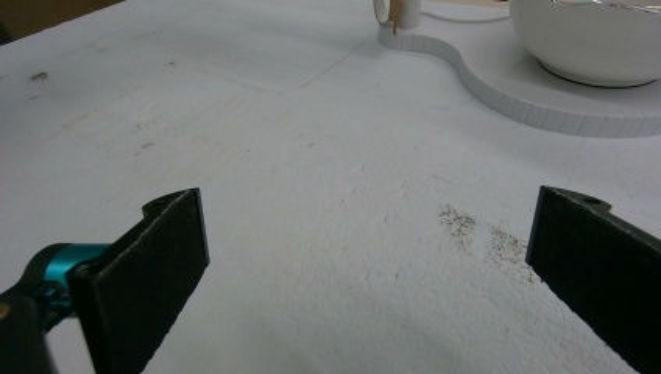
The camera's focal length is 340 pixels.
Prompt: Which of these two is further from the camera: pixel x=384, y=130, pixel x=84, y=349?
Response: pixel x=384, y=130

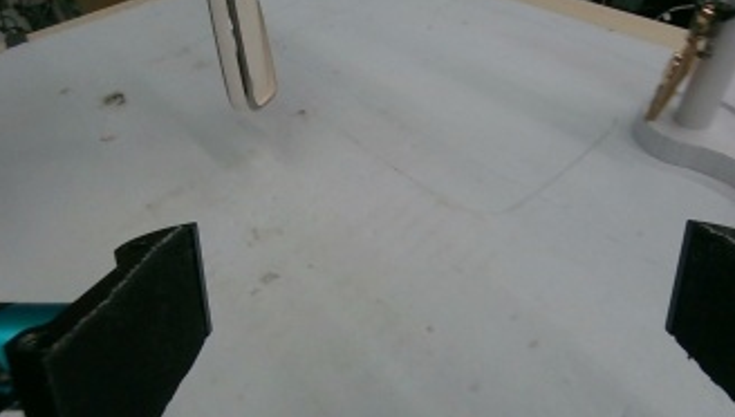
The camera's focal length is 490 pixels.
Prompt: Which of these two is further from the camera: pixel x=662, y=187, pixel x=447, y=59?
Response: pixel x=447, y=59

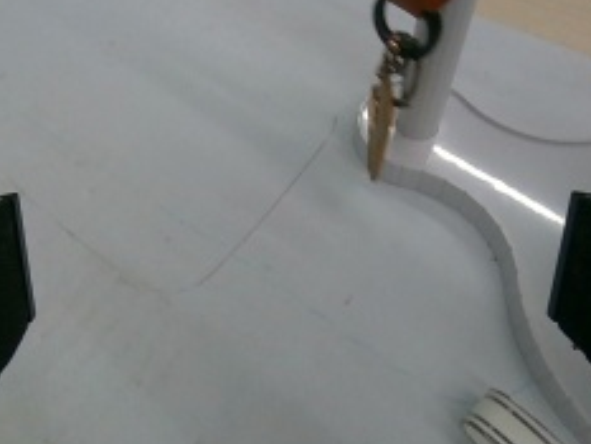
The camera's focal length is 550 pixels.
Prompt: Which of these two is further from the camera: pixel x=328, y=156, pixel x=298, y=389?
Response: pixel x=328, y=156

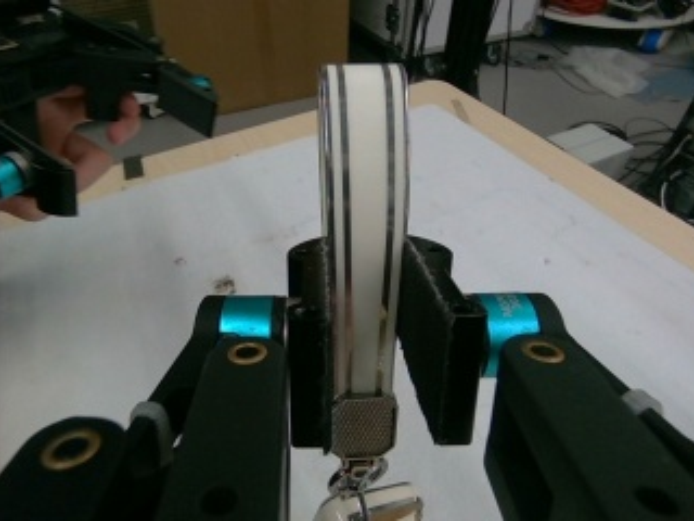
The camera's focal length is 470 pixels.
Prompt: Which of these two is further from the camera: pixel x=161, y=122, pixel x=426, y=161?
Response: pixel x=161, y=122

